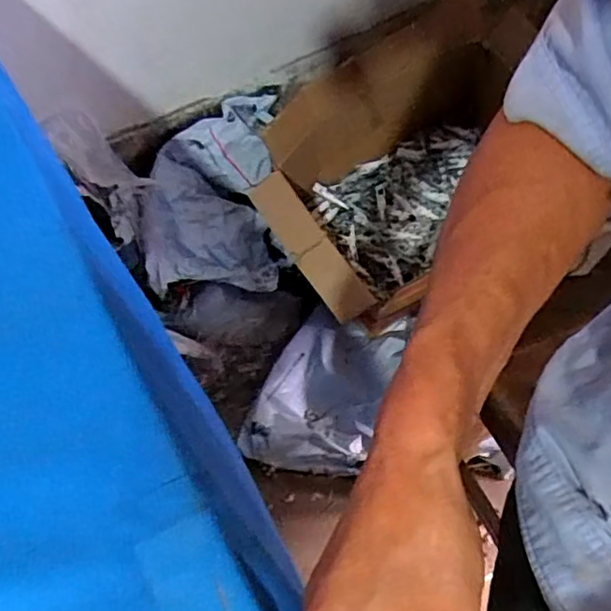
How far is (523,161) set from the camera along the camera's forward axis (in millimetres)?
289

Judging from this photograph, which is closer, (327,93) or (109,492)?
(109,492)

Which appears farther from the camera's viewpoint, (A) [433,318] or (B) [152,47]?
(B) [152,47]

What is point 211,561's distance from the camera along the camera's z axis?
286 millimetres

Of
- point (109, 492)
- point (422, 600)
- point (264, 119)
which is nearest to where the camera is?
point (422, 600)

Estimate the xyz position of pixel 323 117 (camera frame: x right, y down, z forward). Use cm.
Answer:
(2.9, -28.7, 92.3)

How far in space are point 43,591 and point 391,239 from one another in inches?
32.01

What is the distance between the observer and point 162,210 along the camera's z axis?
91.3 cm

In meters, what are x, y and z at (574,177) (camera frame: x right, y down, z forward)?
(0.135, -0.064, 0.296)

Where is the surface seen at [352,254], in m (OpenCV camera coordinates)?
(0.082, -0.086, 1.015)

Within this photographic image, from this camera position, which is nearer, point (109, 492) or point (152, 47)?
point (109, 492)

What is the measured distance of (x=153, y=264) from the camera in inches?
36.01

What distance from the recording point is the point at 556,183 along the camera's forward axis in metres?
0.29

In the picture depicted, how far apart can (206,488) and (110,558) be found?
0.06 m

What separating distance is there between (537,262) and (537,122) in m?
0.07

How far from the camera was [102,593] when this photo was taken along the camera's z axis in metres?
0.28

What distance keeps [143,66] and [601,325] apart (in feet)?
2.68

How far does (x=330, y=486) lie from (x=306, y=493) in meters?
0.04

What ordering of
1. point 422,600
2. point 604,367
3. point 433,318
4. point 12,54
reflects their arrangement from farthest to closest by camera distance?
point 12,54, point 604,367, point 433,318, point 422,600

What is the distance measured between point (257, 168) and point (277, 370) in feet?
1.10

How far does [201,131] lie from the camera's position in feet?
3.00

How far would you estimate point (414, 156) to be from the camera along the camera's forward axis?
1073mm

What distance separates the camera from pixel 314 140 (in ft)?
3.13
